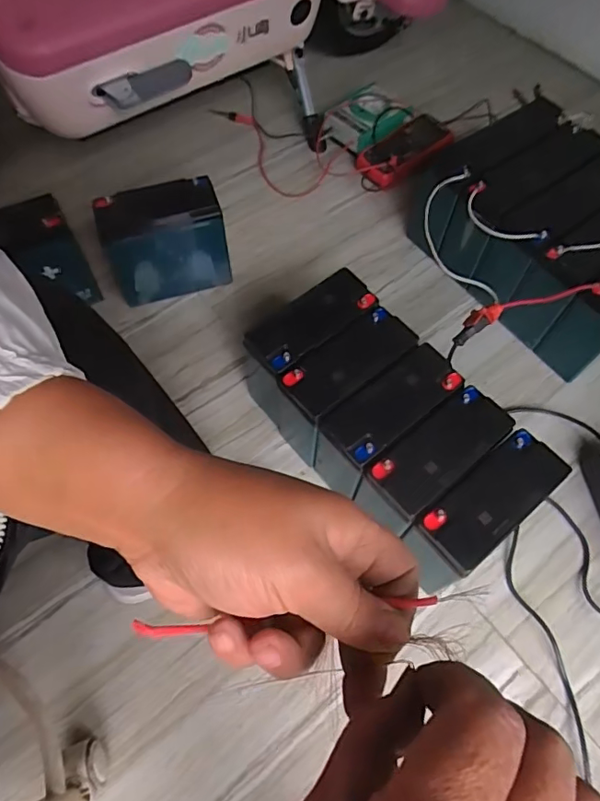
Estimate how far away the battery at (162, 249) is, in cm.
83.3
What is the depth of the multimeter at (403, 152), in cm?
102.9
